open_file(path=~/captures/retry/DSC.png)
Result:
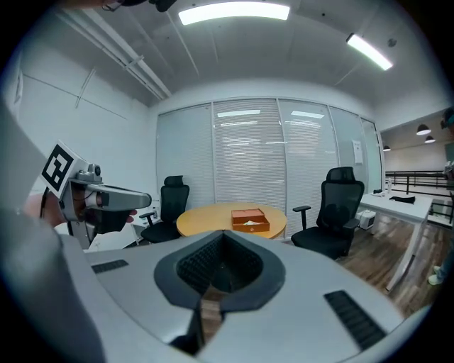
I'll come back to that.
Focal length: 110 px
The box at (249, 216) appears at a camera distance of 0.76 metres.
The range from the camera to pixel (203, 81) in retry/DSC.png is 1.60 metres.
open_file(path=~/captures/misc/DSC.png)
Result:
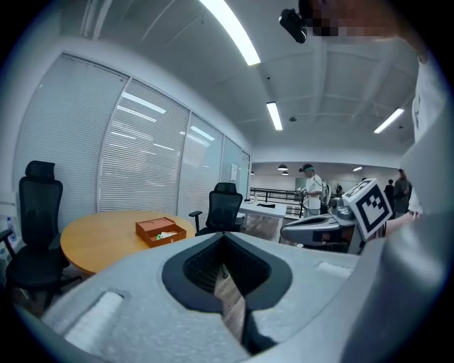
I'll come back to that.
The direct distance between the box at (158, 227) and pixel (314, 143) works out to 4.69 metres.
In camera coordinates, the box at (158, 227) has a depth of 0.61 metres.
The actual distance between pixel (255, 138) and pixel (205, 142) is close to 2.90 metres.
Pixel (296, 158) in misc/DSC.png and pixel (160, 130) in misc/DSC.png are 4.02 metres apart.
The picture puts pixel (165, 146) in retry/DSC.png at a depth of 1.73 metres.
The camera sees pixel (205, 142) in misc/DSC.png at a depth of 2.09 metres.
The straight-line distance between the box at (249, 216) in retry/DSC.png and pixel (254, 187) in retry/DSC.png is 0.86 metres.
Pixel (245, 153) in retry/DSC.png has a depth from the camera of 1.57 metres.
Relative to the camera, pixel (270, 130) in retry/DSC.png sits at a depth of 1.51 metres.
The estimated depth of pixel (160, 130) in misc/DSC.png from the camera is 1.31 metres.
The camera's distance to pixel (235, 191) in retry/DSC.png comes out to 1.60 metres.
